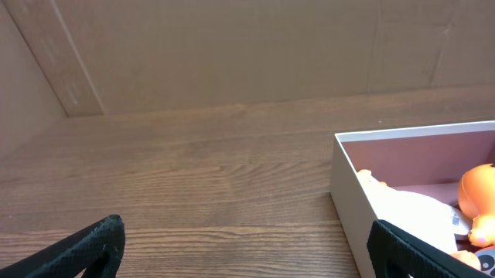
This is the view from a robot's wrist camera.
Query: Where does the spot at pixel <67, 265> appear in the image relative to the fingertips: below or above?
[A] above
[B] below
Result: [B]
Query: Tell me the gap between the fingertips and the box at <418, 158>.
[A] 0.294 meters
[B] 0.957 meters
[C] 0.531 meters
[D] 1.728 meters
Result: [A]
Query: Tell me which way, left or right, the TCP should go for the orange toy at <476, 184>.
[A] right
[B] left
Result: [A]
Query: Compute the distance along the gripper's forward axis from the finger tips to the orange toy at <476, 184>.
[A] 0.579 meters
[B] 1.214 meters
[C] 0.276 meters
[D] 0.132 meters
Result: [D]
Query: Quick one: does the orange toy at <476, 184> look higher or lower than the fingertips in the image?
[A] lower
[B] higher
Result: [B]
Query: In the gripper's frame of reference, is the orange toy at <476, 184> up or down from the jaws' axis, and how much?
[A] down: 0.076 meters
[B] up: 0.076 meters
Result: [A]
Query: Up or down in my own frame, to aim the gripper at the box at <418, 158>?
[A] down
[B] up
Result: [A]
